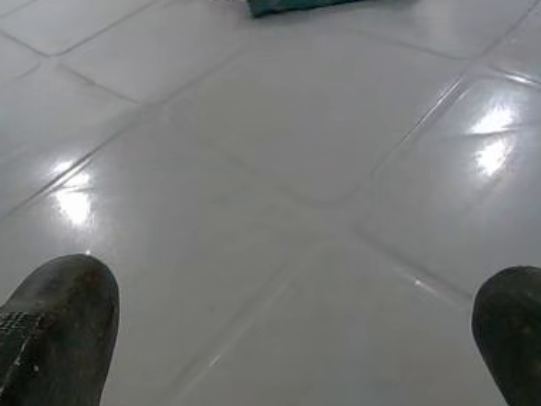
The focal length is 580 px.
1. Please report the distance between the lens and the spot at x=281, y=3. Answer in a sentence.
It's roughly 33 cm from the lens.
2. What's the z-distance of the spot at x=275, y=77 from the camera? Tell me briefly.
Depth: 27 cm.
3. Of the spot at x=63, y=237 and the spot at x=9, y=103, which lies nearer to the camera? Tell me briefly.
Closer: the spot at x=63, y=237
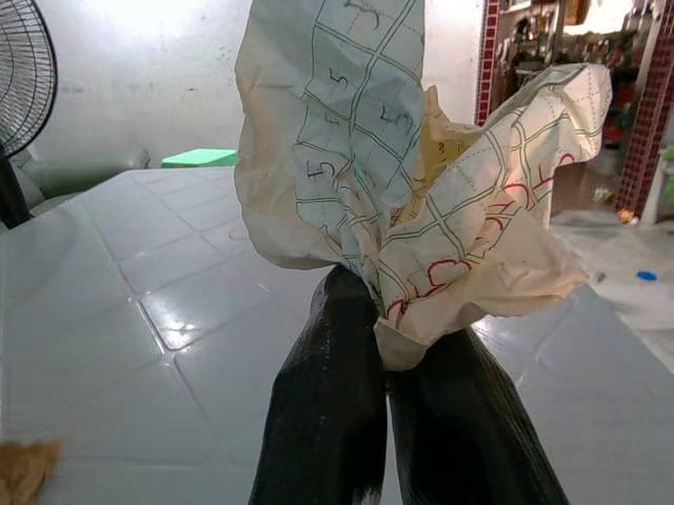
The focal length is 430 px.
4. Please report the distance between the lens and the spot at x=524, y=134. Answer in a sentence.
It's roughly 7 cm from the lens.
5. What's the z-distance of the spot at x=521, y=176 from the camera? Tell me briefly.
Depth: 7 cm.
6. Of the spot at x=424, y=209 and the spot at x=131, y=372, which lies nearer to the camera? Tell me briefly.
Closer: the spot at x=424, y=209
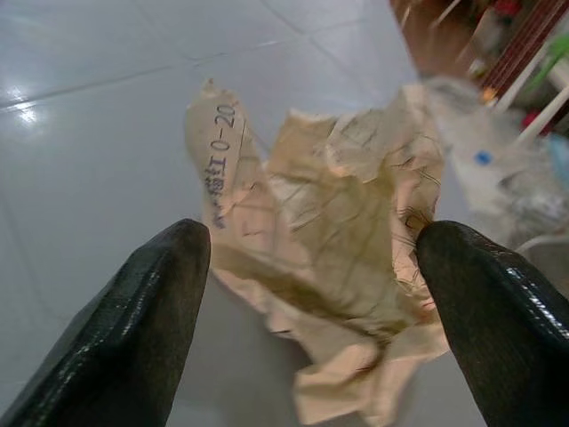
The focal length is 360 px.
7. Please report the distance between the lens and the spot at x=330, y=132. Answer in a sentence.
It's roughly 14 cm from the lens.
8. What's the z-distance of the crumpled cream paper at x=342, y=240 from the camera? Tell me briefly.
Depth: 12 cm.
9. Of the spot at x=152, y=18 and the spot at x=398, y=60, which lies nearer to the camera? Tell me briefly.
Closer: the spot at x=152, y=18
